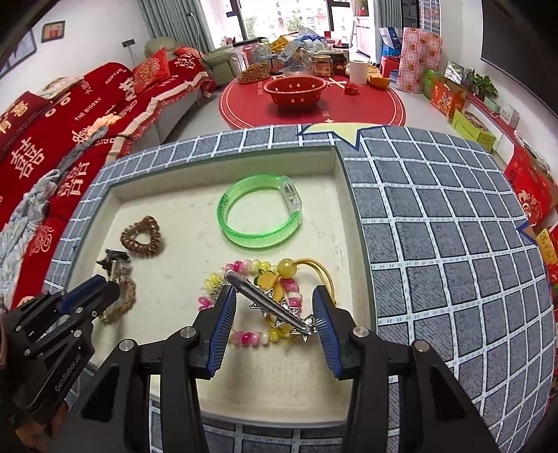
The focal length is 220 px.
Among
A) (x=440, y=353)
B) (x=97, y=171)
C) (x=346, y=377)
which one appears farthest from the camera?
(x=97, y=171)

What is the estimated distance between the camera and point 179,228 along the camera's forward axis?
0.196 meters

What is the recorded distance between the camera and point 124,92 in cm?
118.5

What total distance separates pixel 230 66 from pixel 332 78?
5.284 feet

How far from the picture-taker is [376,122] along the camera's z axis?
454 millimetres

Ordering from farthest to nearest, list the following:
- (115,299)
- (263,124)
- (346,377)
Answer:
(263,124), (115,299), (346,377)

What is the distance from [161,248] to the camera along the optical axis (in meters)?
0.186

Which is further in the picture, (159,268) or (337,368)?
(159,268)

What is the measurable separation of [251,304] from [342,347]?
0.084m

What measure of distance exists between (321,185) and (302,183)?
0.060 ft

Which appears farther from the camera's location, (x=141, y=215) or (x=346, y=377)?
(x=141, y=215)

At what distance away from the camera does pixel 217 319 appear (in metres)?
0.086

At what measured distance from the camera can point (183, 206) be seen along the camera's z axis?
0.212 m

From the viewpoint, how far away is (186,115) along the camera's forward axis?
1.631 meters

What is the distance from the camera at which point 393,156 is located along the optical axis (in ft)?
0.689

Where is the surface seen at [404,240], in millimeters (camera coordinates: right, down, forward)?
(110, 2, 155)

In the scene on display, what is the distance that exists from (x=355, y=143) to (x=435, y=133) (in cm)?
14.9

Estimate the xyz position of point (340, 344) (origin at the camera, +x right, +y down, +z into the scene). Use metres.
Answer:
(0.026, 0.041, 0.072)

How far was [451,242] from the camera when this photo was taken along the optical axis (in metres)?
0.144

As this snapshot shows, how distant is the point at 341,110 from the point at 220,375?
0.631 m

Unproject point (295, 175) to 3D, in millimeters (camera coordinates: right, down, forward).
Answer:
(22, -61, 202)

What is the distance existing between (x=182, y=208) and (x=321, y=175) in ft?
0.476

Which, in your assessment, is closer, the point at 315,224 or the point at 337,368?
the point at 337,368

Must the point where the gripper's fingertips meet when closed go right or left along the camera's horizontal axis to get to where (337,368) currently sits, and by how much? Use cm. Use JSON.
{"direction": "right", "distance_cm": 2.2}

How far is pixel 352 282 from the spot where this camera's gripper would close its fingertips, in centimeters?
5.7

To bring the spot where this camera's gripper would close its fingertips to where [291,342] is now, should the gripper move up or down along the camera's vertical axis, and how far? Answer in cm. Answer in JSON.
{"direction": "down", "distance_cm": 3.2}

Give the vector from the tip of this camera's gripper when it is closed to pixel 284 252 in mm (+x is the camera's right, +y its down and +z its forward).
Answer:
(8, -25, 37)
